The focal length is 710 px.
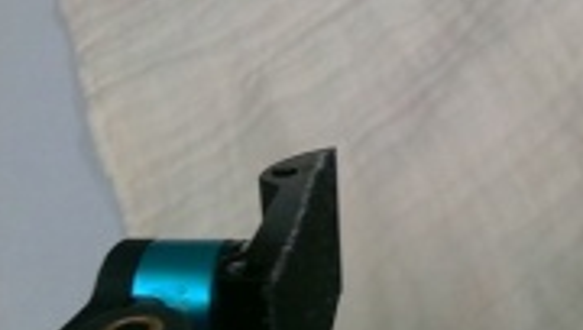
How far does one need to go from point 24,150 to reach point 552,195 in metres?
0.149

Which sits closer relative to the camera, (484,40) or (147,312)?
(147,312)

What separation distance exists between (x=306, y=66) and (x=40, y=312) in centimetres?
9.0

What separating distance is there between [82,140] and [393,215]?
0.097m

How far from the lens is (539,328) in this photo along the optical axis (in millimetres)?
130

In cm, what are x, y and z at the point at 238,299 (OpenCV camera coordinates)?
(-0.5, 1.4, 7.4)

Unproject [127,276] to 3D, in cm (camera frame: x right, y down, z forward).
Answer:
(-1.7, 1.2, 8.1)

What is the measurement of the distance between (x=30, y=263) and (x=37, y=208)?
18 mm

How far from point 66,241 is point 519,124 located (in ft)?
0.381

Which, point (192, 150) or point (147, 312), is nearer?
point (147, 312)

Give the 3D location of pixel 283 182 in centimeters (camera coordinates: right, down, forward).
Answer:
(-0.1, 0.2, 9.6)

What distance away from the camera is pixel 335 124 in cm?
18.1

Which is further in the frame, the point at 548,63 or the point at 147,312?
the point at 548,63

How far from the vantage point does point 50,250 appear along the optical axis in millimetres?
189

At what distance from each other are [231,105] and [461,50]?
64 mm

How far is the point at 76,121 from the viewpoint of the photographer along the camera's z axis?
21.6cm

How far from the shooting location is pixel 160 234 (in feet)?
0.586

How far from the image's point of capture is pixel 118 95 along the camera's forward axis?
0.712ft

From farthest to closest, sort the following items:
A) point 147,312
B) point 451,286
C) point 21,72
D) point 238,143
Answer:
point 21,72 → point 238,143 → point 451,286 → point 147,312

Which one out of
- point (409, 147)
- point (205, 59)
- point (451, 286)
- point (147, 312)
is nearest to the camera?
point (147, 312)

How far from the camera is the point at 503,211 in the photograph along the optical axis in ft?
0.485

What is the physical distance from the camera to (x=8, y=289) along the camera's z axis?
0.609 ft

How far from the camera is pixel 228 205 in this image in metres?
0.177
